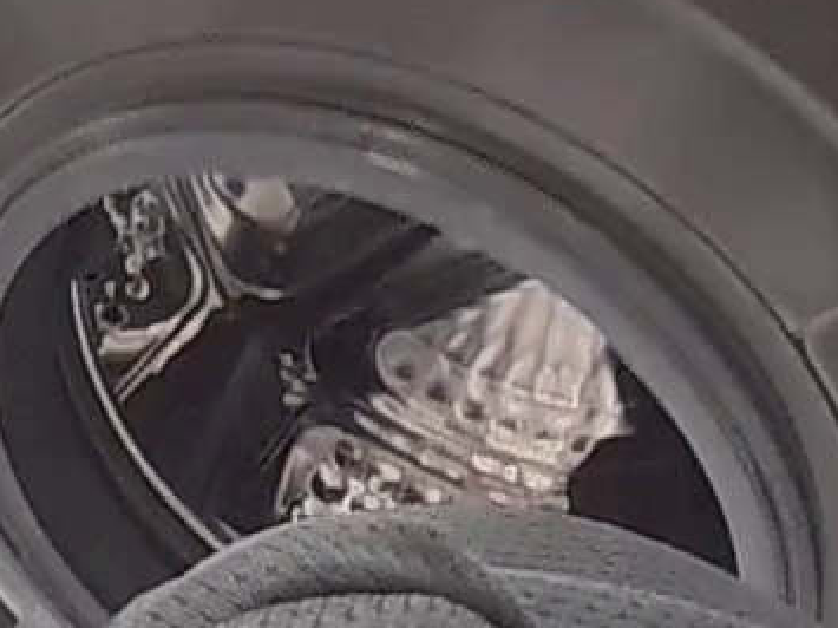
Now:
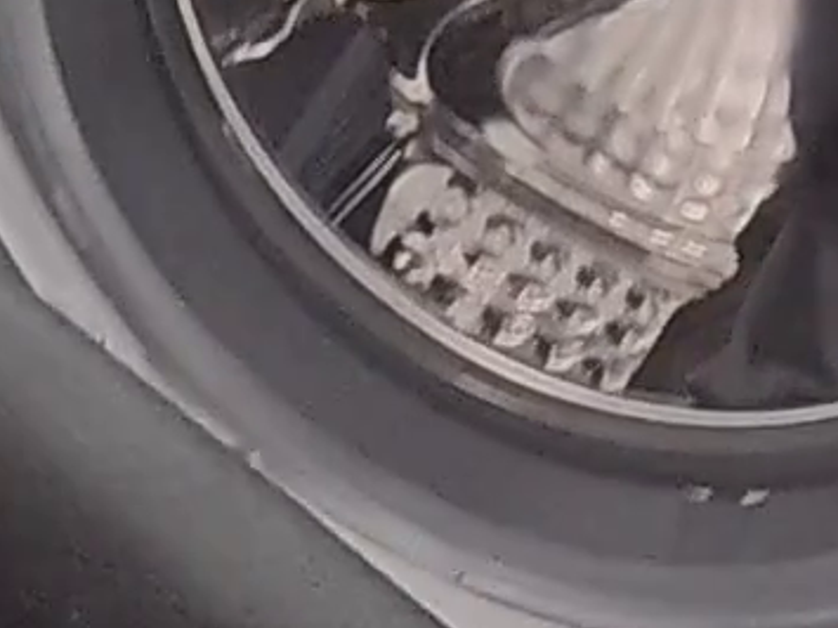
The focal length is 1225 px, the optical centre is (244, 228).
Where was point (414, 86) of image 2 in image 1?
[302, 368]
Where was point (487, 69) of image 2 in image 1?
[364, 354]
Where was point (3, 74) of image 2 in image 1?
out of view
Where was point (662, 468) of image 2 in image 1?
out of view
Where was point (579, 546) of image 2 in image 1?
out of view
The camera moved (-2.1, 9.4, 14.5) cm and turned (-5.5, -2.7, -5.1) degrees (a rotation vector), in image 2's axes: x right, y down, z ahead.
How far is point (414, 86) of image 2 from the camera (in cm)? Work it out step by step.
Same point in image 1: (302, 368)
Lens distortion: small
With the camera's turn undone = (302, 368) rotated by (5.5, 2.7, 5.1) degrees = (352, 257)
Disparity in y = 257 - 86 = 171 px
Pixels from centre = 257 - 228 = 29 px
Depth = (focal length * move down - pixels from centre * move ahead) / disparity = (1225 * 9.4 - 29 * 14.5) / 171 = (11515 - 420.5) / 171 = 11094.5 / 171 = 64.9 cm
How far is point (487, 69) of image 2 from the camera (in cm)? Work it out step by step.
Same point in image 1: (364, 354)
Lens distortion: small
With the camera's turn undone = (364, 354) rotated by (5.5, 2.7, 5.1) degrees = (415, 249)
Disparity in y = 249 - 69 = 180 px
Pixels from centre = 249 - 228 = 21 px
Depth = (focal length * move down - pixels from centre * move ahead) / disparity = (1225 * 9.4 - 21 * 14.5) / 180 = (11515 - 304.5) / 180 = 11210.5 / 180 = 62.3 cm
